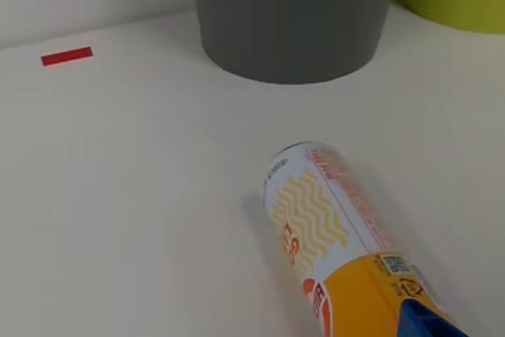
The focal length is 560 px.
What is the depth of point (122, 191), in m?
0.368
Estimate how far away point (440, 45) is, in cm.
49.0
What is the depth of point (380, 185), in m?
0.354
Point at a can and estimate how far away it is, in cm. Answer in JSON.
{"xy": [343, 260], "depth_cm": 25.2}
